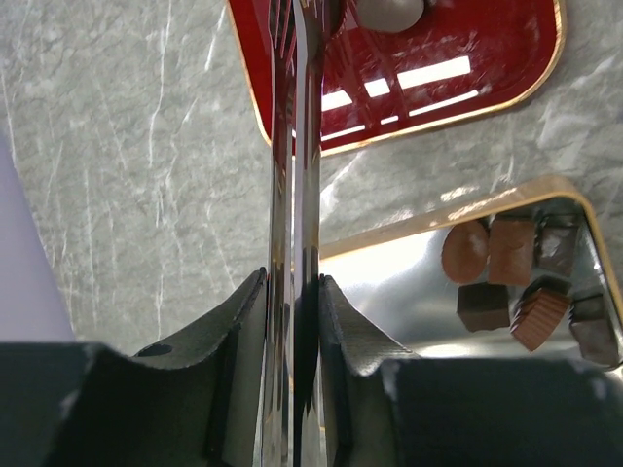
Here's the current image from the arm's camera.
[request] what is the distance from camera to the open gold tin near <388, 283> minus the distance to the red tray near <466, 50>
Measure in centimetres. Leave out the unit.
[reply] 5.9
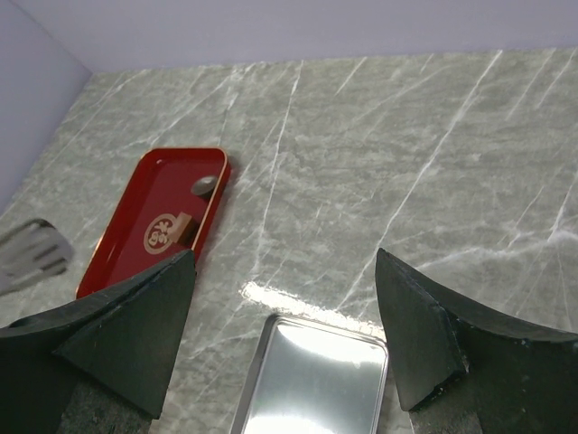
[request] what is the distance from camera to the red tray near <135, 240> minus the distance to the silver lid near <316, 380>
Measure in centimetres. Leave out the unit.
[reply] 17.1
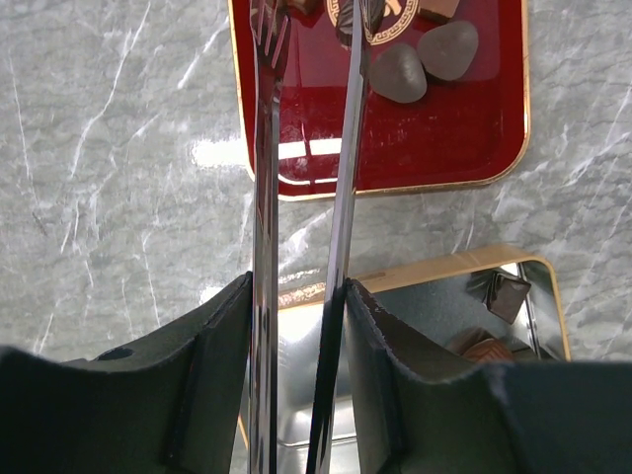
[request] what is the distance from camera to the spot at <116, 297> minus the distance to the spot at <611, 277>
Measure in centimetres. Leave out the unit.
[reply] 4.2
